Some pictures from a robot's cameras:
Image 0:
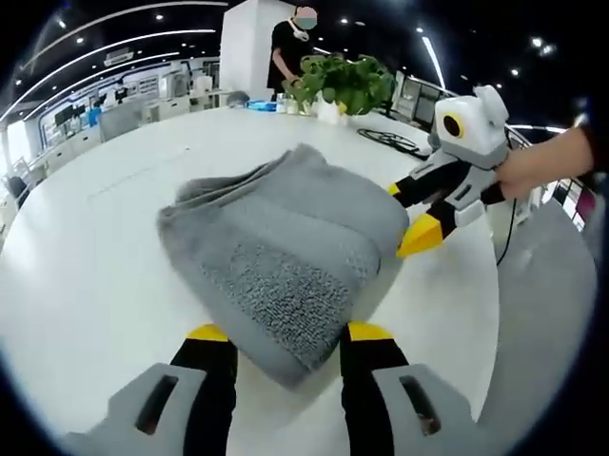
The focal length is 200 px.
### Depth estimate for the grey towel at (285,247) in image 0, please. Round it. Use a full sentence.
The range from the camera to the grey towel at (285,247) in image 0 is 5 inches.

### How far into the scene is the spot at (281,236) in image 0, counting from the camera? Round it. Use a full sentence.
The z-distance from the camera to the spot at (281,236) in image 0 is 5 inches.

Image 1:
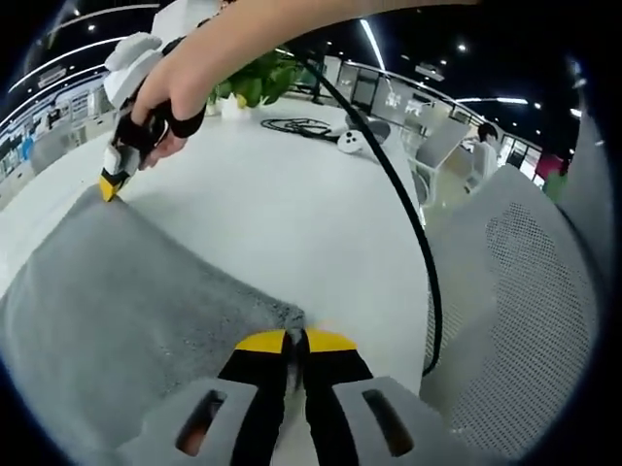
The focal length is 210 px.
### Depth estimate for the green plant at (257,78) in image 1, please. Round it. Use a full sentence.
Seen from the camera, the green plant at (257,78) in image 1 lies at a depth of 17 inches.

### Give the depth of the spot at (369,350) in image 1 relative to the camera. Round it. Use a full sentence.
Relative to the camera, the spot at (369,350) in image 1 sits at a depth of 5 inches.

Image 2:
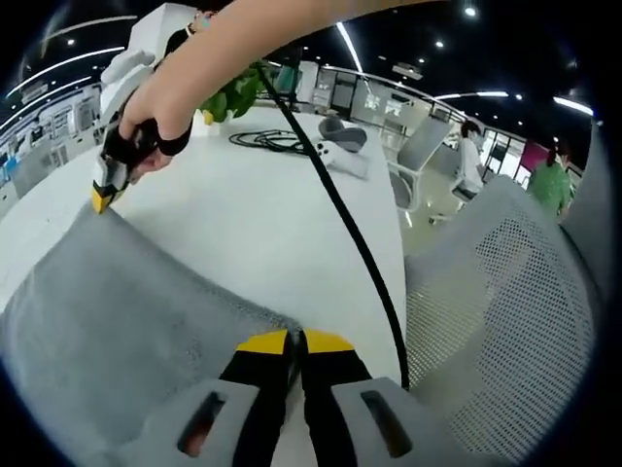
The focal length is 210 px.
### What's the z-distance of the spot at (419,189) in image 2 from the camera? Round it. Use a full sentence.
From where the picture was taken, the spot at (419,189) in image 2 is about 38 inches away.

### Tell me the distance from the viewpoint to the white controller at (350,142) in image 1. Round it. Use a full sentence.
From the lens, the white controller at (350,142) in image 1 is about 17 inches away.

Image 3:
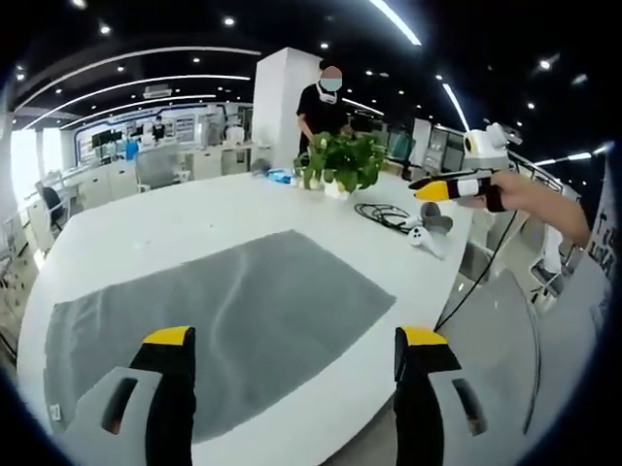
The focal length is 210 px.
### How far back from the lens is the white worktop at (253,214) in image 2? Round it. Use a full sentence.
The range from the camera to the white worktop at (253,214) in image 2 is 10 inches.

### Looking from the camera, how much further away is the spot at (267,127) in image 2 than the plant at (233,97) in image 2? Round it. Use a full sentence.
From the viewpoint, the spot at (267,127) in image 2 is farther than the plant at (233,97) in image 2 by approximately 11 inches.

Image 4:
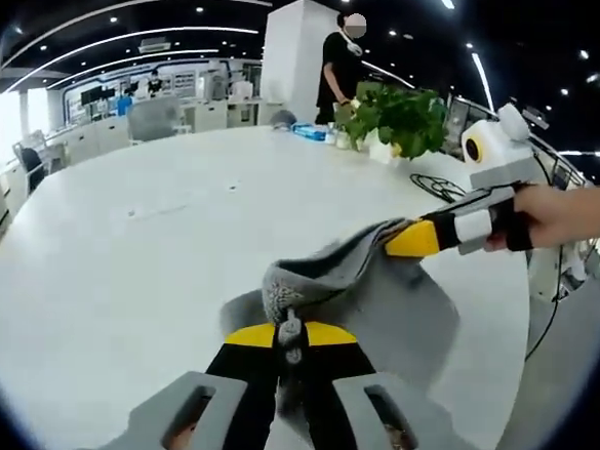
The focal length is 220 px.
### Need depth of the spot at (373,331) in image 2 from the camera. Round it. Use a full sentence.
The distance between the lens and the spot at (373,331) in image 2 is 6 inches.

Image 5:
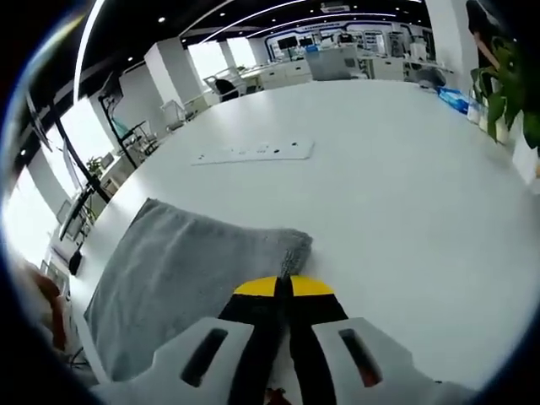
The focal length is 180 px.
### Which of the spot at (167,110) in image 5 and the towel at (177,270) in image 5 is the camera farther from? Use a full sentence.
Between the spot at (167,110) in image 5 and the towel at (177,270) in image 5, the object deeper in the scene is the spot at (167,110) in image 5.

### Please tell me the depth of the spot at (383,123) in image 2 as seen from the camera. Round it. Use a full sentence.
The camera depth at the spot at (383,123) in image 2 is 206 inches.

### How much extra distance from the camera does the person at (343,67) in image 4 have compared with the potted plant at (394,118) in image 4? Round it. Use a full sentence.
Compared with the potted plant at (394,118) in image 4, the person at (343,67) in image 4 is farther from the lens by 29 inches.

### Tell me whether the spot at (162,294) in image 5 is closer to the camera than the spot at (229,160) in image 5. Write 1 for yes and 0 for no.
1

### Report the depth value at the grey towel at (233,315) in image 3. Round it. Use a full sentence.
The distance between the lens and the grey towel at (233,315) in image 3 is 12 inches.

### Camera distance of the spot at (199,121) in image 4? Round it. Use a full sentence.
The spot at (199,121) in image 4 has a depth from the camera of 82 inches.

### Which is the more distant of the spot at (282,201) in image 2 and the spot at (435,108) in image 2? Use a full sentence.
Comparing the spot at (282,201) in image 2 with the spot at (435,108) in image 2, the object at greater depth is the spot at (435,108) in image 2.

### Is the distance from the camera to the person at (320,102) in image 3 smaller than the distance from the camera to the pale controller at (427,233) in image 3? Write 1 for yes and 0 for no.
0

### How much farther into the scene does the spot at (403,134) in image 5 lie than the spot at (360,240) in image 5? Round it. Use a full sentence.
Depth-wise, the spot at (403,134) in image 5 exceeds the spot at (360,240) in image 5 by 4 inches.

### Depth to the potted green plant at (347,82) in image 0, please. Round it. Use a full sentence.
The potted green plant at (347,82) in image 0 lies at roughly 20 inches from the camera.

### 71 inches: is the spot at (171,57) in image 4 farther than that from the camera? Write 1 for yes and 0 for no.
1

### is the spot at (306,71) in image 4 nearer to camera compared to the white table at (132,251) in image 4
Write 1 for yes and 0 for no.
0

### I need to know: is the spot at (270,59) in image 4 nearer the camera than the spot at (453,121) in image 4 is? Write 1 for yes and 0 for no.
1

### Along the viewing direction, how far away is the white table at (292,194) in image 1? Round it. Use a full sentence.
The camera is separated from the white table at (292,194) in image 1 by 10 inches.

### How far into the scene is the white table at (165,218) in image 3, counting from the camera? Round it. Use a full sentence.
Looking through the camera, the white table at (165,218) in image 3 is about 23 inches away.

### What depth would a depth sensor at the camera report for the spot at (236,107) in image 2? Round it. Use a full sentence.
The depth of the spot at (236,107) in image 2 is 19 inches.

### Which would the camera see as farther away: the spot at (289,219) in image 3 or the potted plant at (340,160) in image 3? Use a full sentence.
Between the spot at (289,219) in image 3 and the potted plant at (340,160) in image 3, the object deeper in the scene is the potted plant at (340,160) in image 3.

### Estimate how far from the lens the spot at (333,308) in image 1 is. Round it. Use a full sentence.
Seen from the camera, the spot at (333,308) in image 1 lies at a depth of 6 inches.

